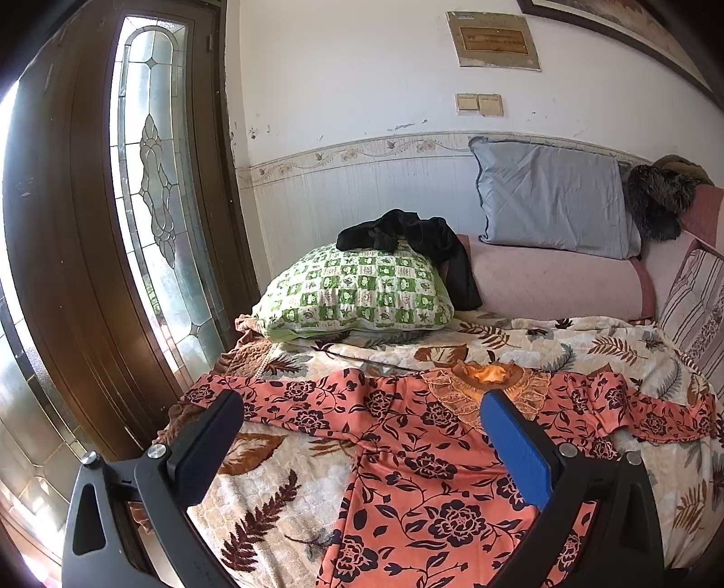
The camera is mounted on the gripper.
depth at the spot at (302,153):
1.02 m
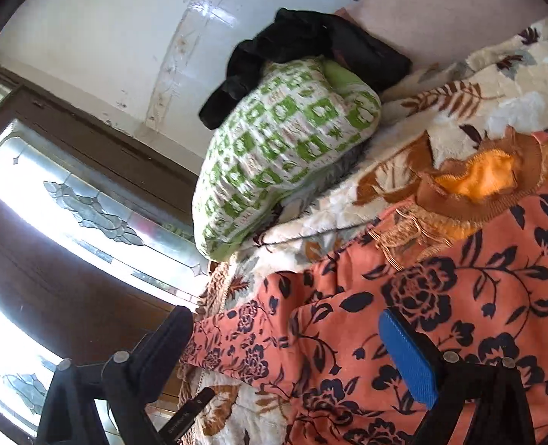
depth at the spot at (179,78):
0.75 m
